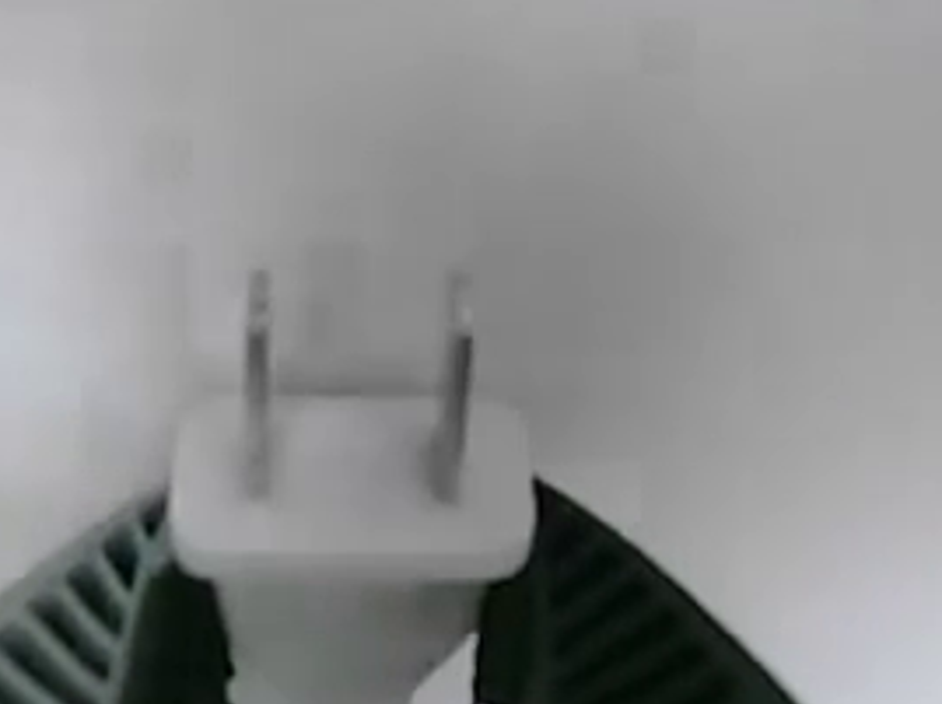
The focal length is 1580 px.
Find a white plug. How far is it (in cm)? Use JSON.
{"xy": [348, 523], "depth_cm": 11.0}
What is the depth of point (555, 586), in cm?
11.3
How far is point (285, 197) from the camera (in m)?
0.110
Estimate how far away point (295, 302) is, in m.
0.116
